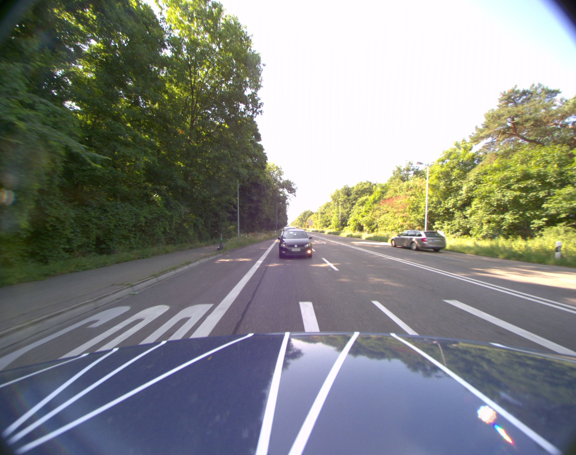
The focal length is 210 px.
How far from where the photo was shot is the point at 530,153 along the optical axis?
1700 cm

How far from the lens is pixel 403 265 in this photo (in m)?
8.59

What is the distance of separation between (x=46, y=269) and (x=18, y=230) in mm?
1733

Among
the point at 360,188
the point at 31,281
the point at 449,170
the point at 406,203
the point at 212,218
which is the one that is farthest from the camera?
the point at 360,188

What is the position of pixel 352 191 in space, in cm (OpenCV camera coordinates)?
(1901, -1052, 6105)

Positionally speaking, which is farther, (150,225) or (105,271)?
(150,225)

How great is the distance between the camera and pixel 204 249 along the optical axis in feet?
50.3

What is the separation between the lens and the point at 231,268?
28.3 ft

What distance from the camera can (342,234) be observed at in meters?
42.6

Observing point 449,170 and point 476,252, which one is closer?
point 476,252

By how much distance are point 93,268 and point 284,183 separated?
4493 centimetres

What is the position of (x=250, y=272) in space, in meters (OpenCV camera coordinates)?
(-1.43, 1.71, 7.71)

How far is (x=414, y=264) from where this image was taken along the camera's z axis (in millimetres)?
8843

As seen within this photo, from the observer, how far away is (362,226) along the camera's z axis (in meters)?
47.3

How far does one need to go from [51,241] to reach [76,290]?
3.89 metres

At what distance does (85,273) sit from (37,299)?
300cm

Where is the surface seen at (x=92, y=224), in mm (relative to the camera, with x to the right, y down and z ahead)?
(-8811, -128, 9210)

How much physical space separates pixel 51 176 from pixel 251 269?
7.42 metres

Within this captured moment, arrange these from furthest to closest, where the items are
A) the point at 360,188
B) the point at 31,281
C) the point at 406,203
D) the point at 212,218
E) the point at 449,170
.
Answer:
the point at 360,188
the point at 406,203
the point at 449,170
the point at 212,218
the point at 31,281

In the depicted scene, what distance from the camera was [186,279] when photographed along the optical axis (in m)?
7.06

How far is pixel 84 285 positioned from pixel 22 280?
1.60m

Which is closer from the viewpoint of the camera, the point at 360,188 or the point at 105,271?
the point at 105,271

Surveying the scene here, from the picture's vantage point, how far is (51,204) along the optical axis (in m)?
7.32
